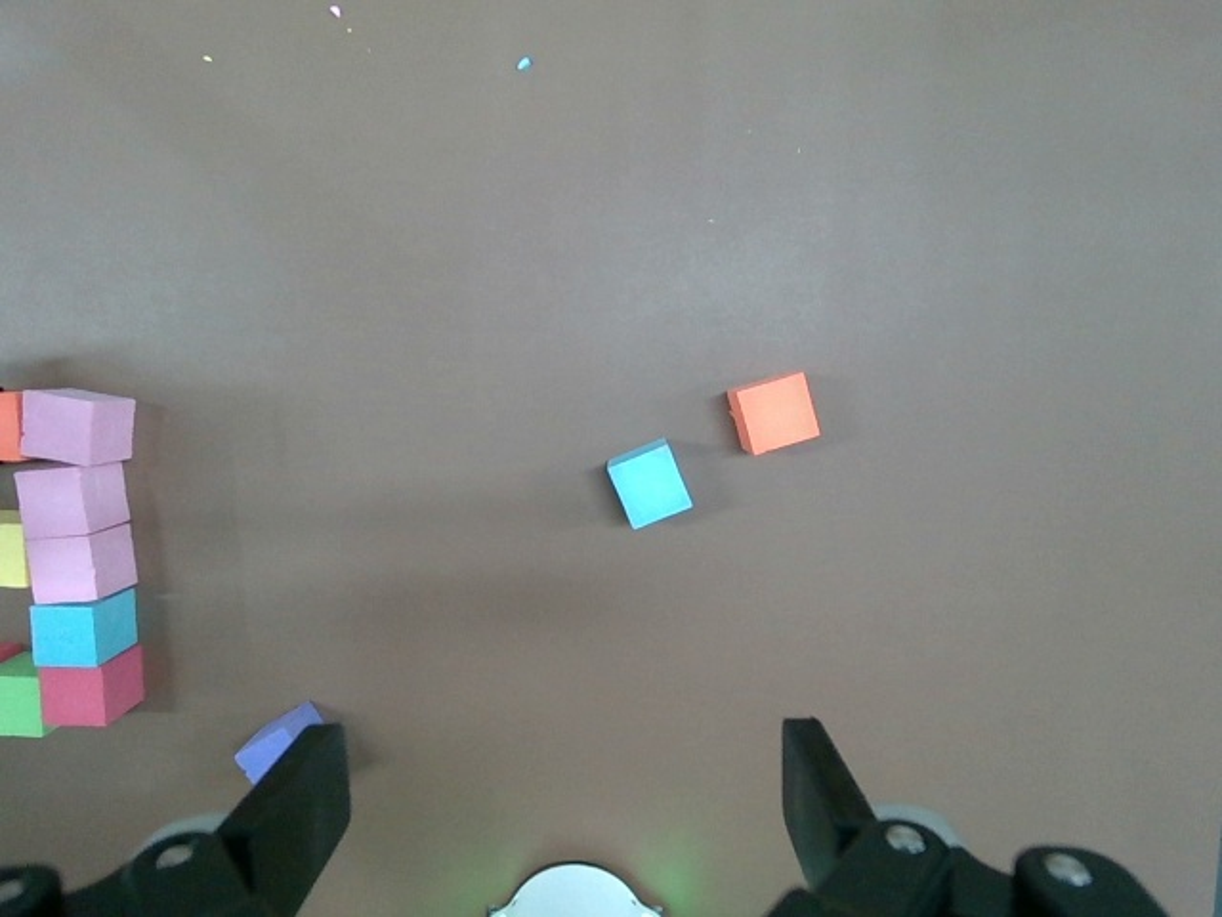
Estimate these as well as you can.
Were the wrist camera rolled upside down about its lens axis, would the pink block at <79, 696> show up to the right or left of the blue block at <646, 478>?
Right.
If the photo were cut along a vertical line running between the pink foam cube at <69, 425> and the blue block at <646, 478>, which piece would hold the blue block at <646, 478>, the left or right one?
Right.
Discarding the one that sits higher in the picture, which of the pink block at <79, 696> or the blue block at <646, 478> is kept?
The pink block.
